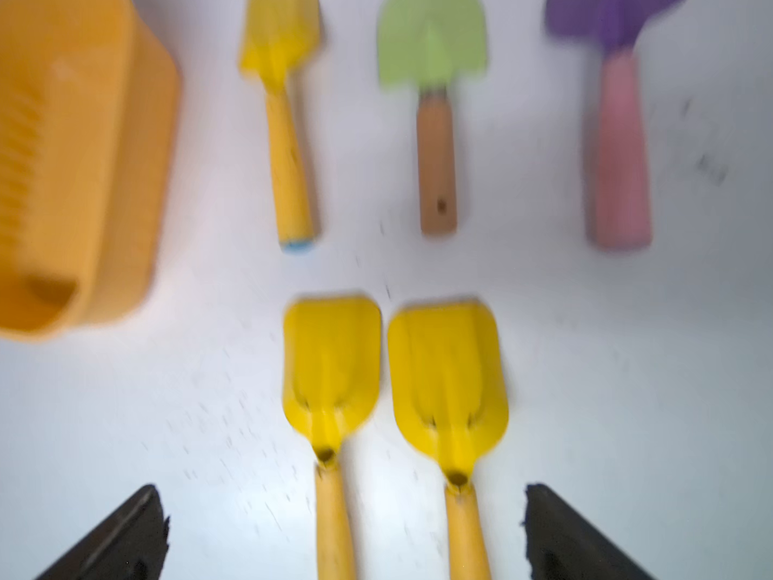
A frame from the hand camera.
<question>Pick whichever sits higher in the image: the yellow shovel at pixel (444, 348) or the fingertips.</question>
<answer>The yellow shovel at pixel (444, 348).</answer>
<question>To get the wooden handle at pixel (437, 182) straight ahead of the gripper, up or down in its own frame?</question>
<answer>Up.</answer>
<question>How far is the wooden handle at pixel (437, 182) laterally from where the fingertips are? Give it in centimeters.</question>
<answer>Right by 6.2 centimeters.</answer>
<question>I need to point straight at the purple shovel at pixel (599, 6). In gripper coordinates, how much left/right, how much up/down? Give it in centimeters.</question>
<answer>Right by 16.1 centimeters; up by 13.7 centimeters.</answer>
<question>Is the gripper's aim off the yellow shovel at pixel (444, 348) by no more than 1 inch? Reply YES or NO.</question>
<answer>NO.</answer>
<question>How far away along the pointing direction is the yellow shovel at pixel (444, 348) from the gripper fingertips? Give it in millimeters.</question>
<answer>About 126 millimeters.</answer>
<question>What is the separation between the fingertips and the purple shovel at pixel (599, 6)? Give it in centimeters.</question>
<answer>About 30.4 centimeters.</answer>
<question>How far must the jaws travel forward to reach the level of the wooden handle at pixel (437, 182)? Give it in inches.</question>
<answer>About 7.0 inches.</answer>
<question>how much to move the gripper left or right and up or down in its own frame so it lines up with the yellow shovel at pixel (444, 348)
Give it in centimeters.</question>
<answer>Right by 6.4 centimeters; down by 4.0 centimeters.</answer>
